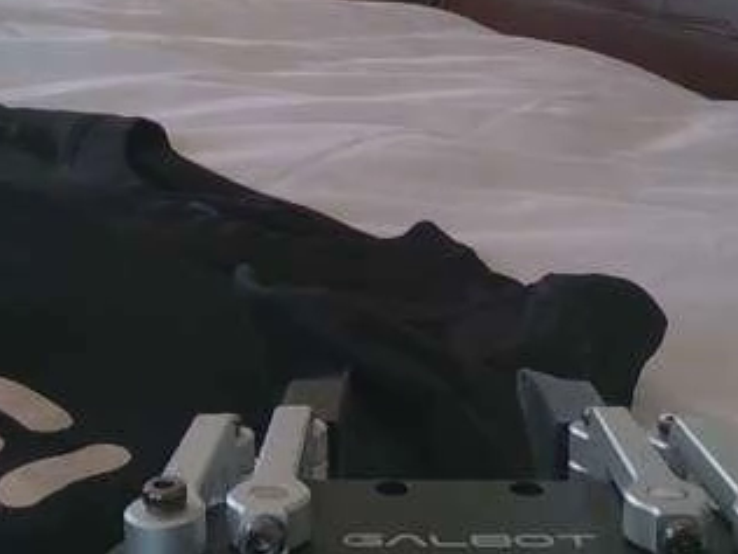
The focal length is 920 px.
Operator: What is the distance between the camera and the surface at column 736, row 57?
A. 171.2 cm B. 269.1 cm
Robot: B.
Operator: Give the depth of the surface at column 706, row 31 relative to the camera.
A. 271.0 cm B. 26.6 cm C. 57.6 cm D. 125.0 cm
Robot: A.
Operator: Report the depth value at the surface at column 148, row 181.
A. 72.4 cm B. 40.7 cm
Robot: B.
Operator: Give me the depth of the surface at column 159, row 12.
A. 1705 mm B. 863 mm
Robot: B.
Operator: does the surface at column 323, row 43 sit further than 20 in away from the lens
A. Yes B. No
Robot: A.
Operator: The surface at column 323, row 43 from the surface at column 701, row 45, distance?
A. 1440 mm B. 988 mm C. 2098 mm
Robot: C.
